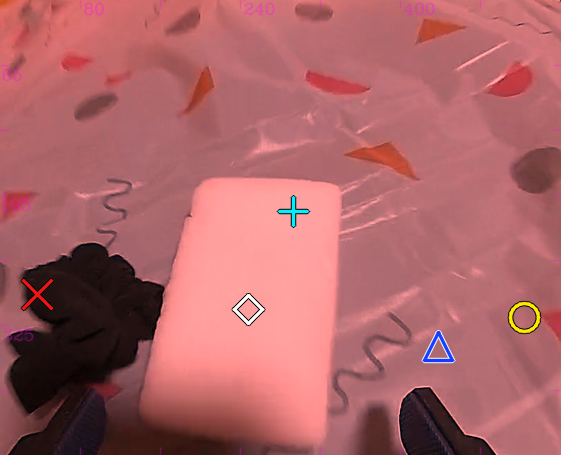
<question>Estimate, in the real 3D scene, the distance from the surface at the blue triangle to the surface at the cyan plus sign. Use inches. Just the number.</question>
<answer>2.8</answer>
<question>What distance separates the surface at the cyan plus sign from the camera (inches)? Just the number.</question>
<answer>6.3</answer>
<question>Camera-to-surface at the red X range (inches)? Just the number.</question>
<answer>4.7</answer>
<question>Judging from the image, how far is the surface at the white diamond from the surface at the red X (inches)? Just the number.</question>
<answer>2.7</answer>
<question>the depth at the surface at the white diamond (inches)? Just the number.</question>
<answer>5.4</answer>
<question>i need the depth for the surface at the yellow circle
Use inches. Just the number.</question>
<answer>5.6</answer>
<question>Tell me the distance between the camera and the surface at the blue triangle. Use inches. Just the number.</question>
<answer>5.6</answer>
